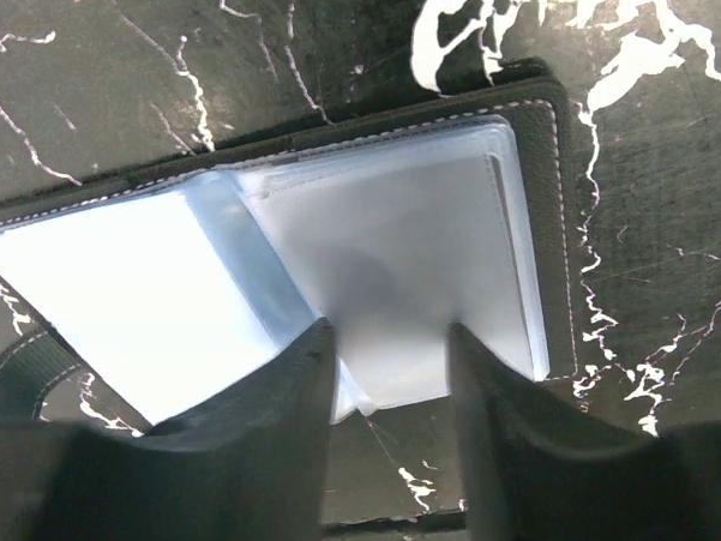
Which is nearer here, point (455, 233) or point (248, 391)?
point (248, 391)

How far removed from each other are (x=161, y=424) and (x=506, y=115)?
88 millimetres

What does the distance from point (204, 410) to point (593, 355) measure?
12.3cm

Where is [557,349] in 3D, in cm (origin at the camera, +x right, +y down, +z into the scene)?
(6.1, 2.5, 15.6)

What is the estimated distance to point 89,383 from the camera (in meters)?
0.193

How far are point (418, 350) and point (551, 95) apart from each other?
7.9cm

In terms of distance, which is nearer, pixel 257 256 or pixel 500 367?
pixel 500 367

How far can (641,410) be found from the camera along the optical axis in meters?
0.177

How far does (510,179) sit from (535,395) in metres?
0.050

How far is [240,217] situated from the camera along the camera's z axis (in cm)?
12.9

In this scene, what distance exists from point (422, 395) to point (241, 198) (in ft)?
0.284

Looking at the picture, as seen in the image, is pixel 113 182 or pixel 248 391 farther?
pixel 113 182

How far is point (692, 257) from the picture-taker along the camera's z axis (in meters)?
0.131

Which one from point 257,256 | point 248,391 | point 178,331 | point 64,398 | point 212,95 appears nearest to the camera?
point 248,391

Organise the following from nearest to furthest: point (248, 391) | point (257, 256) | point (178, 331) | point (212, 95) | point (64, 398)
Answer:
point (248, 391) < point (212, 95) < point (257, 256) < point (178, 331) < point (64, 398)

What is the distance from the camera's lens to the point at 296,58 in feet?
0.353

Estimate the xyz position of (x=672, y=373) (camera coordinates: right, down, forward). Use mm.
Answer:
(102, 34, 162)

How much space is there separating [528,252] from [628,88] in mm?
44

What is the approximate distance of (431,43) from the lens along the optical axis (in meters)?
0.103

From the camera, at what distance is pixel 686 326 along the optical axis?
0.484 ft

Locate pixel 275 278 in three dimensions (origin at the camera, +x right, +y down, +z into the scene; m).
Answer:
(-0.022, 0.002, 0.140)

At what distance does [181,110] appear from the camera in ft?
0.387

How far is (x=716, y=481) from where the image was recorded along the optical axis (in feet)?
0.097
